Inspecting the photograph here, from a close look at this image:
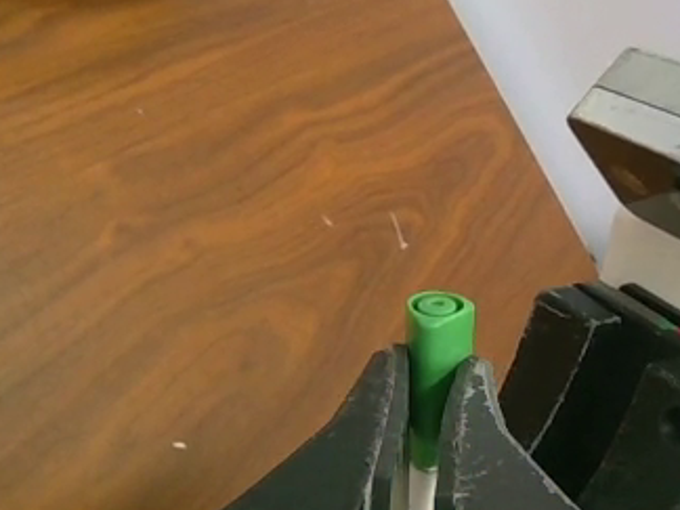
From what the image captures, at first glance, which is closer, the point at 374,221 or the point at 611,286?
the point at 611,286

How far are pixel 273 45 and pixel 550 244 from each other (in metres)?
0.293

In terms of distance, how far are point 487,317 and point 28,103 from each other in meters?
0.320

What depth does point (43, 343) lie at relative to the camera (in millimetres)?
343

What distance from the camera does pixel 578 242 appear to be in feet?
2.303

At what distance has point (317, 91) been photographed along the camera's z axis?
51.9cm

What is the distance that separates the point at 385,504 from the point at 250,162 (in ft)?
1.254

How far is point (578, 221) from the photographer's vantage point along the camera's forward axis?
760mm

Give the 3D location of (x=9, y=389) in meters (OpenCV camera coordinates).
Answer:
(-0.121, 0.050, 0.328)

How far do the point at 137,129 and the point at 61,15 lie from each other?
6.1 centimetres

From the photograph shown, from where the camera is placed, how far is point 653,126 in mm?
162

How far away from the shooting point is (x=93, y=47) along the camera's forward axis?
1.349ft

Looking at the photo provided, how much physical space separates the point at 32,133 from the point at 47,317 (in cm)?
8.2

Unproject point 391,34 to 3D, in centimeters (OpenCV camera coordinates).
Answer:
(3.9, -16.3, 60.4)

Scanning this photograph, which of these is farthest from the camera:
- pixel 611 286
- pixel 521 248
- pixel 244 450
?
pixel 521 248

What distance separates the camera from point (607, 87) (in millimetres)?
175

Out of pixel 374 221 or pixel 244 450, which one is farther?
pixel 374 221

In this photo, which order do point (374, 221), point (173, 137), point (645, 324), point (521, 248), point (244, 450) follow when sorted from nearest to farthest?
point (645, 324) → point (244, 450) → point (173, 137) → point (374, 221) → point (521, 248)

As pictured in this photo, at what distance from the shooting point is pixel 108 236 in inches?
14.99

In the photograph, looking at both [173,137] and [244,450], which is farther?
[173,137]

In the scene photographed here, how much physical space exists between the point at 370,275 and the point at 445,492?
0.407m

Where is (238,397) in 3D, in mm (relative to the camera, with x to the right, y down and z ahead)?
(-46, 67, 398)

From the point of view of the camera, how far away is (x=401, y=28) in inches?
24.30
